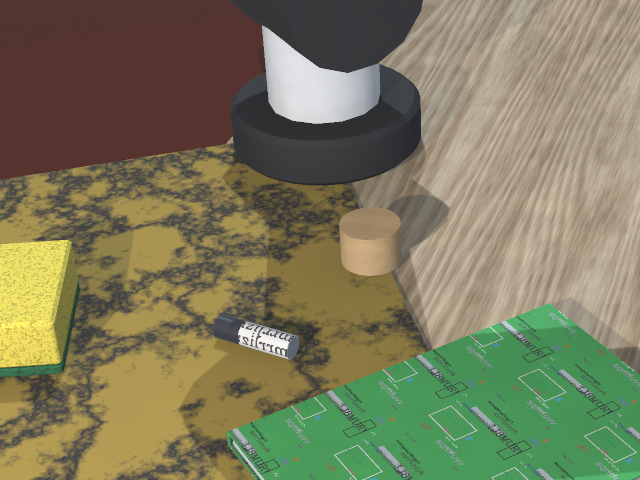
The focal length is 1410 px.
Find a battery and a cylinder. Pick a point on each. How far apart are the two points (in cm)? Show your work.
Battery: pixel (256, 336), depth ≈ 80.3 cm
Cylinder: pixel (370, 241), depth ≈ 85.6 cm
Offset in the image plane ≈ 8.6 cm
Depth offset = 85.6 - 80.3 = 5.3 cm
Distance = √(offset in the image plane² + depth offset²) = √(8.6² + 5.3²) = 10.1 cm
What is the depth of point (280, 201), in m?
0.951
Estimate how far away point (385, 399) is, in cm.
75.3
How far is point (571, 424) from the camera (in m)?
0.727
